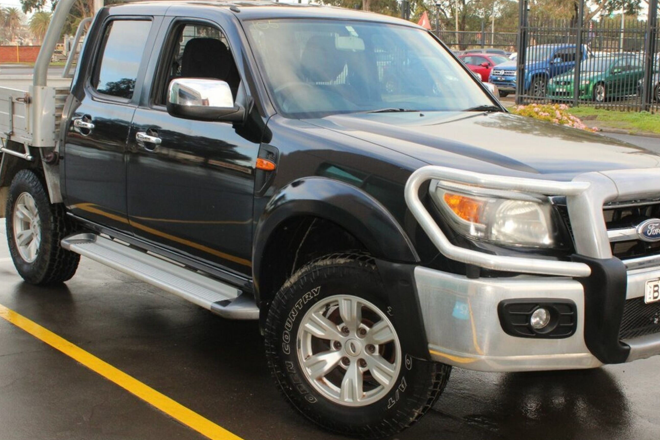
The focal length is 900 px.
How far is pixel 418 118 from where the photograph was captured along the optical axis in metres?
4.60

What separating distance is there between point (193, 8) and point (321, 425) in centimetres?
248

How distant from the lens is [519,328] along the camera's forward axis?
344 cm

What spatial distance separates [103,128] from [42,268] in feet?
4.97

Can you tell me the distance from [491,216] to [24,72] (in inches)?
1610

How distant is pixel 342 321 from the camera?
395 cm

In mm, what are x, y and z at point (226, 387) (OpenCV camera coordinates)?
(-538, 874, 4718)

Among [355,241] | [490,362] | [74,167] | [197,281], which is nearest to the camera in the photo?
[490,362]

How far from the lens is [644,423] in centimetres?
435

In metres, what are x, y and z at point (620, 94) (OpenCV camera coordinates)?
(7.49, -3.23, 23.06)

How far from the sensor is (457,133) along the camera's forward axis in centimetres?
421

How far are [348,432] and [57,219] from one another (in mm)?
3203

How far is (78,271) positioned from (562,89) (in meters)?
19.2

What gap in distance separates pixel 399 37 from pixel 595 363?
99.2 inches

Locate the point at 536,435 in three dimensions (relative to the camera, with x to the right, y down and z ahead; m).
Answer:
(0.96, 1.00, 4.18)

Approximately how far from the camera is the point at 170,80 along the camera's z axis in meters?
5.25

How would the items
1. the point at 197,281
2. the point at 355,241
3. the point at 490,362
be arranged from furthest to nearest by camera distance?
the point at 197,281
the point at 355,241
the point at 490,362

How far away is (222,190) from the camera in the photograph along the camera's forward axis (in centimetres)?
460

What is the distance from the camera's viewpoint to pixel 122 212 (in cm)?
543

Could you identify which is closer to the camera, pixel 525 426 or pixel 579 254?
pixel 579 254

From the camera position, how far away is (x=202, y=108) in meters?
4.29

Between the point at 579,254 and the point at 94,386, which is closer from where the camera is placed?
the point at 579,254

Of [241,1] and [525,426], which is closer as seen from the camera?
[525,426]
